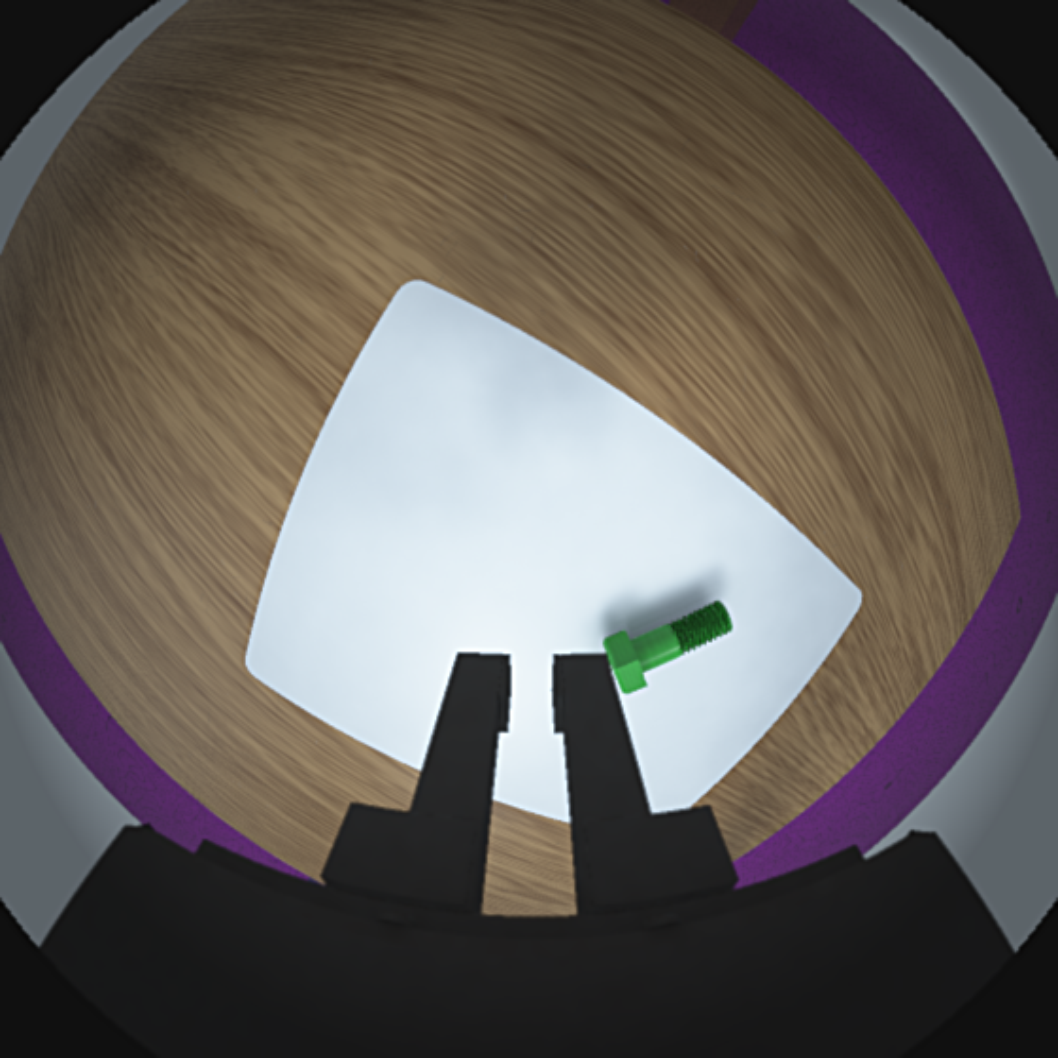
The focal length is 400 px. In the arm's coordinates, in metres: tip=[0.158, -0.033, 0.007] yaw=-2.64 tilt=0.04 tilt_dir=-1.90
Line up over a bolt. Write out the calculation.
Bolt: at (664, 645)
Going straight down, the gripper lands at: (526, 569)
Gap right in the picture ≈ 0.068 m
Gap up in the picture ≈ -0.034 m
Picture right, in the arm's axes = (cos(yaw), sin(yaw)) = (cos(-2.64), sin(-2.64)) = (-0.877, -0.481)
Picture up, in the arm's axes = (-sin(yaw), cos(yaw)) = (0.481, -0.877)
Move = gap right × picture right + gap up × picture up = 0.068 × (-0.877, -0.481) + (-0.034) × (0.481, -0.877) = (-0.076, -0.003) m
New position = tip + move = (0.158, -0.033) + (-0.076, -0.003) = (0.082, -0.036) m
Length of the move = √((-0.076)² + (-0.003)²) = 0.076 m
Lined up before the move (within 0.02 m)? 0.076 ≥ 0.02, so no
